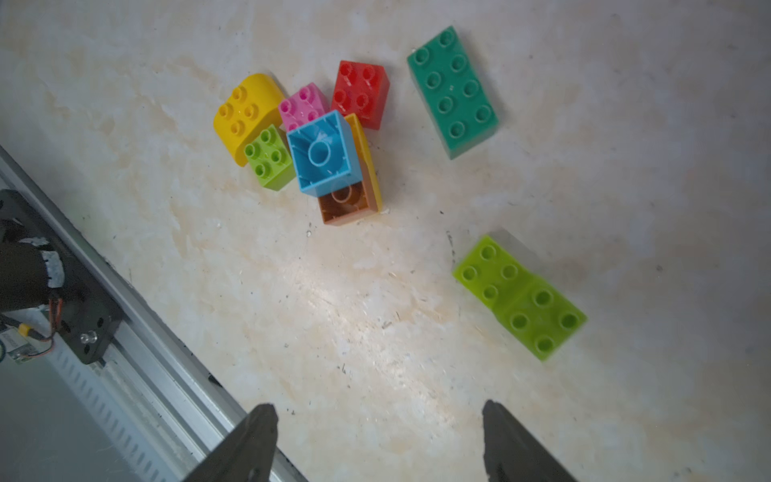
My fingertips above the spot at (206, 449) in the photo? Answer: yes
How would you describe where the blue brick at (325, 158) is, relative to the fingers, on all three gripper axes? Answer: 3.3cm to the left, 6.5cm up and 9.9cm forward
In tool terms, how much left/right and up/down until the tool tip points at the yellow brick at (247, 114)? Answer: 10.1cm to the left and 8.6cm up
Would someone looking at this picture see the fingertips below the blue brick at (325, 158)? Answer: yes
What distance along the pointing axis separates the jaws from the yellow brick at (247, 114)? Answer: 15.9cm
